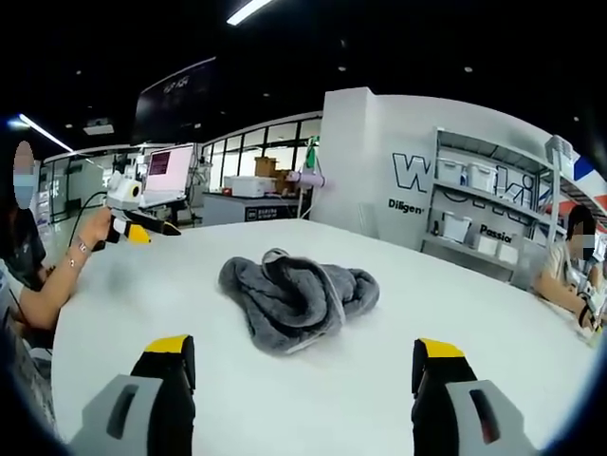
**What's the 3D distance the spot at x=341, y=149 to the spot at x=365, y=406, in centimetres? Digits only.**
323.3

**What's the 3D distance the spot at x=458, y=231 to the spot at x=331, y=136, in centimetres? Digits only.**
240.8

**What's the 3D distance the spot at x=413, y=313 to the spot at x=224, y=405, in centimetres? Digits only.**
38.1

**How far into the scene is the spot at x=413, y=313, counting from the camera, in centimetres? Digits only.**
35.7

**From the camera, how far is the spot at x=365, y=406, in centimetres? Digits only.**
16.2

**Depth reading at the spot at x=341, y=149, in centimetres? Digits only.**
287.6

